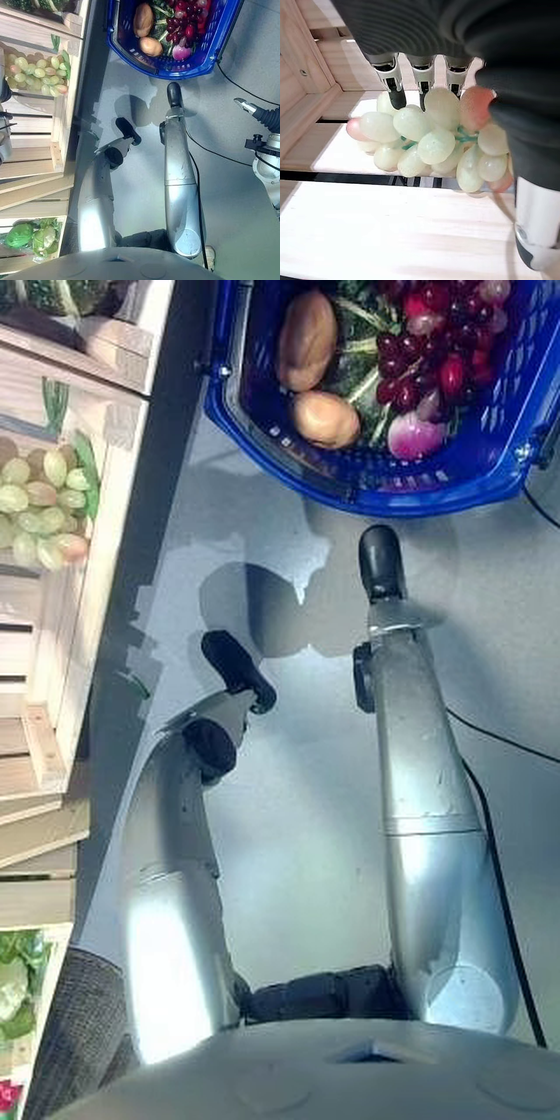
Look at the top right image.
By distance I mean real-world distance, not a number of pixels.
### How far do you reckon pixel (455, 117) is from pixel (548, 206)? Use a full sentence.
The distance separating pixel (455, 117) and pixel (548, 206) is roughly 0.079 m.

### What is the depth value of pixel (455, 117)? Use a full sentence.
From where the picture was taken, pixel (455, 117) is about 0.126 m away.

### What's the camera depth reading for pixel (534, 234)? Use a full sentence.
The z-distance from the camera to pixel (534, 234) is 0.071 m.

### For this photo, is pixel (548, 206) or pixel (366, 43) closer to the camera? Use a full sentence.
Of pixel (366, 43) and pixel (548, 206), the one nearer the lens is pixel (548, 206).

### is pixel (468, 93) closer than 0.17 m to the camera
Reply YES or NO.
YES.

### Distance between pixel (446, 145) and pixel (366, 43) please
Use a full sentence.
Going straight from pixel (446, 145) to pixel (366, 43) covers 0.072 m.

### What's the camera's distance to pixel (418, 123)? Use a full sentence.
As far as I can tell, pixel (418, 123) is 0.128 m from the camera.

